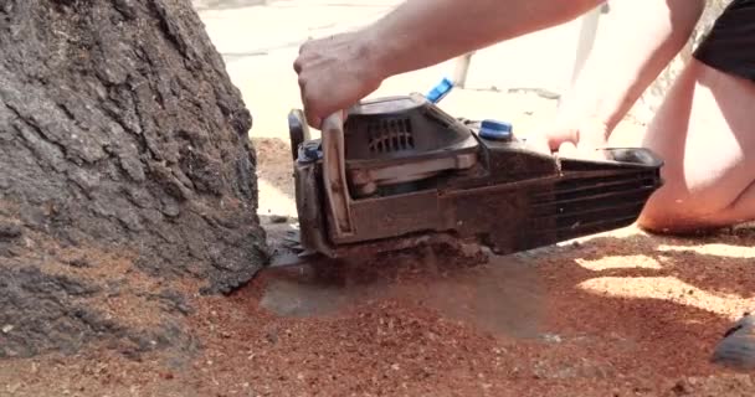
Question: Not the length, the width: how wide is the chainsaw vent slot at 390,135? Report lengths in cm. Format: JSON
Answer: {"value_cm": 5}

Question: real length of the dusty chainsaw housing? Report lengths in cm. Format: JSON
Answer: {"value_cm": 40}

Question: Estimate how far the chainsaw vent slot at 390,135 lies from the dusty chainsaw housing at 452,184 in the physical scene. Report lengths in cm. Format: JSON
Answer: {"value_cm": 9}

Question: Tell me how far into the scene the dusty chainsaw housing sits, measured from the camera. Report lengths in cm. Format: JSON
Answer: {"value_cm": 173}

